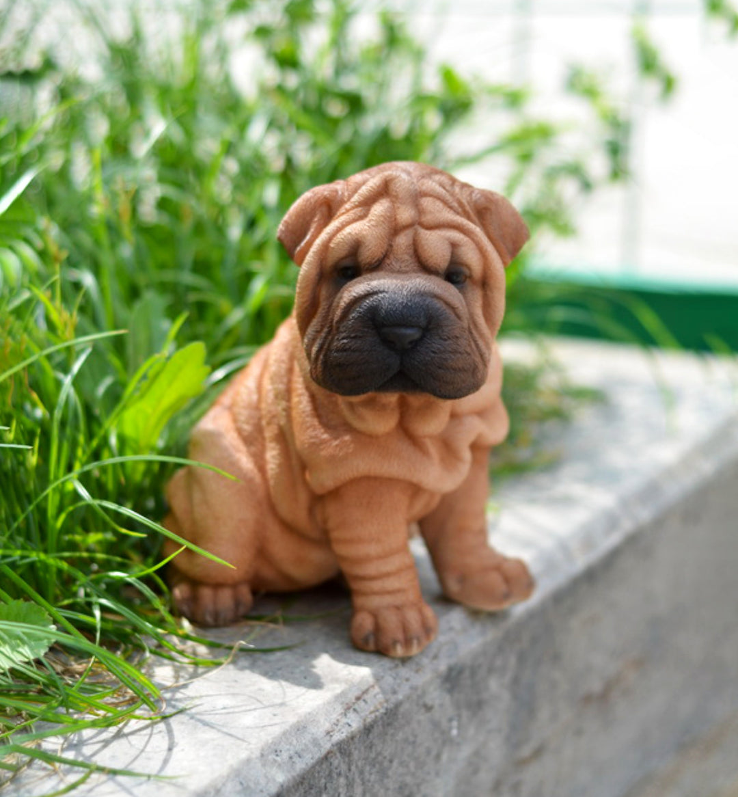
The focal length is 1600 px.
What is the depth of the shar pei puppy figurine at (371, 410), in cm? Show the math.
Endpoints: (387, 162), (387, 656)
True size ~ 15.5 cm
Size in pixels = 656 - 162 = 494 px
Distance = focal length * true size / size in pixels = 1600 * 15.5 / 494 = 50.2 cm
